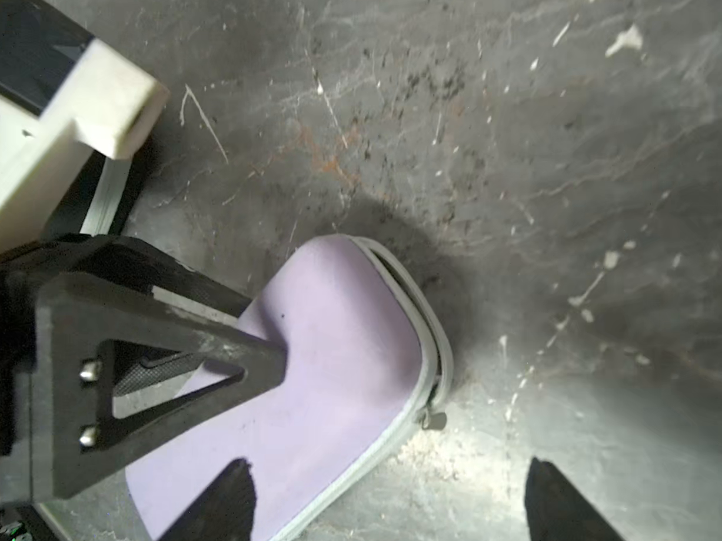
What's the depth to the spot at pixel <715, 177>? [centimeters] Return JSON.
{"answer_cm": 11.6}
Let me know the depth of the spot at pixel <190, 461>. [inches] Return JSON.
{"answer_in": 7.2}
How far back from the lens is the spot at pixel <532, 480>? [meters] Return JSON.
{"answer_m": 0.090}
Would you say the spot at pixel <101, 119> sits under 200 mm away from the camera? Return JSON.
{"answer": true}
